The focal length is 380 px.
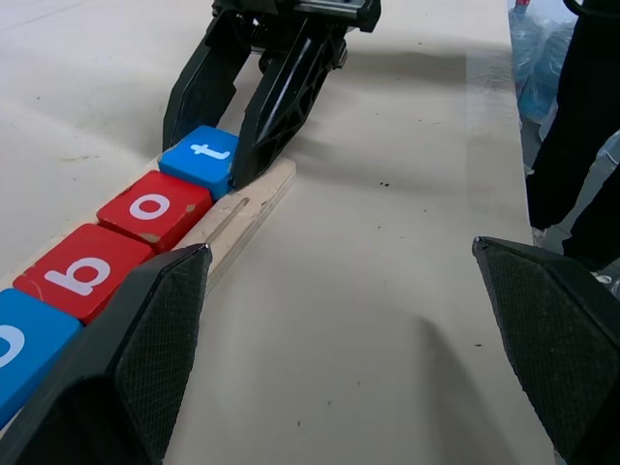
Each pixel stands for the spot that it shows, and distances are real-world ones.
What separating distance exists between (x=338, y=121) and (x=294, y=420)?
0.523 feet

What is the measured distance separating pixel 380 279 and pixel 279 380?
5.0cm

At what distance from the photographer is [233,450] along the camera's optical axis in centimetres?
9.4

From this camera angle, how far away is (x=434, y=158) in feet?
0.624

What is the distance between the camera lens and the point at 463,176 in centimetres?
18.1

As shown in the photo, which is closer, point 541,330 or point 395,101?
point 541,330

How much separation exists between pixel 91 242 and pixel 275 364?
0.245 feet

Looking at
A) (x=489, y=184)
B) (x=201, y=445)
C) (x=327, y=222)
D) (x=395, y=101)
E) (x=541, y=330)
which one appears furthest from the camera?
(x=395, y=101)

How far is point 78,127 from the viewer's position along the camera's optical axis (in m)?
0.201

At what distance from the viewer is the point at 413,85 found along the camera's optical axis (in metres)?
0.248

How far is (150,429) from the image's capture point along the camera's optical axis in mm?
64

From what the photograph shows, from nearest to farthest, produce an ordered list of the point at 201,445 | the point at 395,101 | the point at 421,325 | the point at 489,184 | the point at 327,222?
1. the point at 201,445
2. the point at 421,325
3. the point at 327,222
4. the point at 489,184
5. the point at 395,101

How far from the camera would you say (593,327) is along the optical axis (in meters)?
0.061

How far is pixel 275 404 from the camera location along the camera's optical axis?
10.3 centimetres

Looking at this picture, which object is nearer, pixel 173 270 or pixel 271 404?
pixel 173 270

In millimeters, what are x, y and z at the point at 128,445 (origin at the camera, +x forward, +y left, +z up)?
(62, 30, -35)

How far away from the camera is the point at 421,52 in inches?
11.39

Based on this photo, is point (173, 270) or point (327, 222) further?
point (327, 222)

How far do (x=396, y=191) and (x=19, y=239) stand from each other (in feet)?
0.503

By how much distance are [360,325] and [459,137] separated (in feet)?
0.440

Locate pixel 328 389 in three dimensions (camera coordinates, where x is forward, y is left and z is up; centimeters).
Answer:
(10.6, -0.5, -4.4)

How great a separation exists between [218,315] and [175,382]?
1.82 inches

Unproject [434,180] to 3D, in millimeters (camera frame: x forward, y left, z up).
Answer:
(177, -58, 25)
